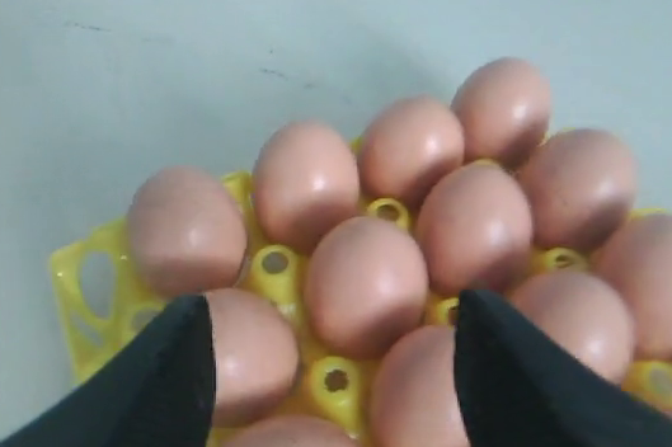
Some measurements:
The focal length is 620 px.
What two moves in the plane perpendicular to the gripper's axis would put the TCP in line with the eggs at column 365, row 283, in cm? 1.3cm right; 3.4cm down
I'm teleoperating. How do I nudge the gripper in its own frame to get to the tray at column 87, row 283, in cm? 9.8cm left; 6.4cm down; 12.7cm forward
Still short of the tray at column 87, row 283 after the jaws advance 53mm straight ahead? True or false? True
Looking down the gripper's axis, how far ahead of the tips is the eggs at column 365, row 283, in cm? 7.5cm
